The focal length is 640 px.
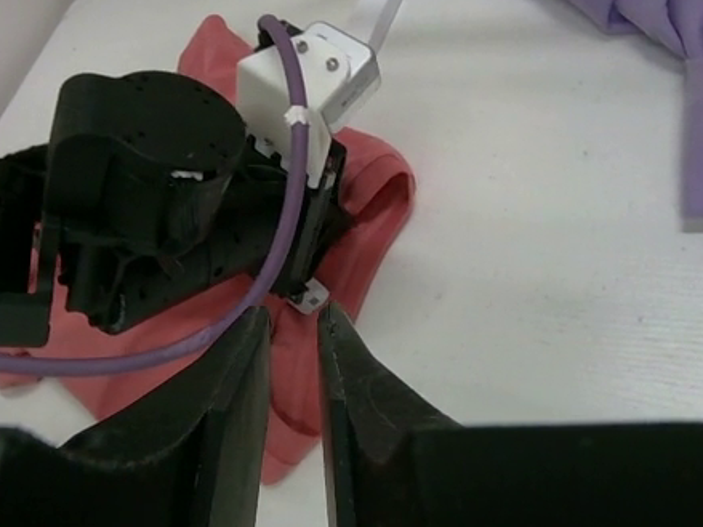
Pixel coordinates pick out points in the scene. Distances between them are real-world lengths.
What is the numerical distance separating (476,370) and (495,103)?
7.74 inches

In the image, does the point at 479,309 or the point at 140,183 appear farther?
the point at 479,309

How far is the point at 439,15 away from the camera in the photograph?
521 millimetres

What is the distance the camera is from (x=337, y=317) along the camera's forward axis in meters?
0.131

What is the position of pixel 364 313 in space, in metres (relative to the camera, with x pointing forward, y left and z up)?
(0.423, -0.008, -0.032)

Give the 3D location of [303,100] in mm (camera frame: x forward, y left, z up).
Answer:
(283, 22, 74)

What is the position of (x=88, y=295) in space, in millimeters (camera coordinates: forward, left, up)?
(265, 112, -14)

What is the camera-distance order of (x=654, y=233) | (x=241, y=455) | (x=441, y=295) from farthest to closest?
(x=441, y=295), (x=654, y=233), (x=241, y=455)

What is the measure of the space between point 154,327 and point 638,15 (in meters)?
0.385

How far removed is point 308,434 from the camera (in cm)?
38.7

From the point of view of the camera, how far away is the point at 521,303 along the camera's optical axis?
38.2 cm

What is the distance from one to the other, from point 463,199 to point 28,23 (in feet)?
2.350

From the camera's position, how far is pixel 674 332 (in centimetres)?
34.0

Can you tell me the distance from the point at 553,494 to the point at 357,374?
0.067 metres

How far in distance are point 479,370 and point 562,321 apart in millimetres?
55

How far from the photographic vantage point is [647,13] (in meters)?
0.404

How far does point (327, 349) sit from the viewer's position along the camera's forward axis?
110 millimetres

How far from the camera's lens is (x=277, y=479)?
0.392 m

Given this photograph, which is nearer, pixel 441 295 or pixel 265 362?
pixel 265 362

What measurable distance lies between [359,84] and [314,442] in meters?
0.214

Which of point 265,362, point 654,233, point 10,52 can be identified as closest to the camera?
point 265,362

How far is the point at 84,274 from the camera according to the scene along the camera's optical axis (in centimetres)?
25.9

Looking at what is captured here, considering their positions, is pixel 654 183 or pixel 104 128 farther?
pixel 654 183
